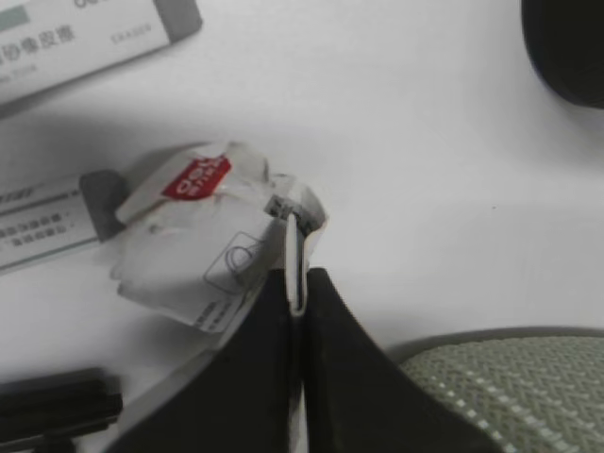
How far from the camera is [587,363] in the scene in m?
0.161

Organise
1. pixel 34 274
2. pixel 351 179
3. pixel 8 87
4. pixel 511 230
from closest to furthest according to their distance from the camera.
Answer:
pixel 8 87 < pixel 34 274 < pixel 351 179 < pixel 511 230

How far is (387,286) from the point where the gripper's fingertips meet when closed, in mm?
45

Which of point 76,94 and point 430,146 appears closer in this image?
point 76,94

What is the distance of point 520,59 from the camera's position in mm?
145

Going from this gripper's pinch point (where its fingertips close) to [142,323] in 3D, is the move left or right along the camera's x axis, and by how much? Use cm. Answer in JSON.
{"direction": "left", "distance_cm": 4.4}

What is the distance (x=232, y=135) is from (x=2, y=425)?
9.4 centimetres

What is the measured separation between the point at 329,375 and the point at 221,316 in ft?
0.165

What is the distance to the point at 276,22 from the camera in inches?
4.62

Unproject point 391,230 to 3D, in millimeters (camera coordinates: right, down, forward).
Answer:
(28, 7, 149)

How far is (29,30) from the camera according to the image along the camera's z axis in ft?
0.301

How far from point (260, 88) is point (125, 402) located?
0.098 metres

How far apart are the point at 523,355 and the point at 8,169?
0.166 meters

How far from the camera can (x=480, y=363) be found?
15.5 centimetres

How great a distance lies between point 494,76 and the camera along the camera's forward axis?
144mm

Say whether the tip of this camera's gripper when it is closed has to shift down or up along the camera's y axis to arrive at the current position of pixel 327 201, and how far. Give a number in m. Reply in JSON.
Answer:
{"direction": "up", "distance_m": 0.028}

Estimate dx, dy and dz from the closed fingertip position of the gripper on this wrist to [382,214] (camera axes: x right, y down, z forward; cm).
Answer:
(2.6, -2.4, 2.5)

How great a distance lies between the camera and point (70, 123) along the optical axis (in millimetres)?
109

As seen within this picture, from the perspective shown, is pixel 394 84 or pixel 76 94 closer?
pixel 76 94

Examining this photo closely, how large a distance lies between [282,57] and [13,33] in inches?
2.33

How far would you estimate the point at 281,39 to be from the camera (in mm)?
119

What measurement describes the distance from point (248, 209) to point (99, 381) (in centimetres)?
6.5

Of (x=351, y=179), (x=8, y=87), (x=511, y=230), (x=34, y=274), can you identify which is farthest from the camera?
(x=511, y=230)

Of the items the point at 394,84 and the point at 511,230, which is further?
the point at 511,230

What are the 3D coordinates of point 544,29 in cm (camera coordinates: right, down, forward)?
(7.2, -5.4, 14.0)

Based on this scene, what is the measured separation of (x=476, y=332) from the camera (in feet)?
0.582

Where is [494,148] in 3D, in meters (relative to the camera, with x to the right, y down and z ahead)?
(0.062, -0.020, 0.152)
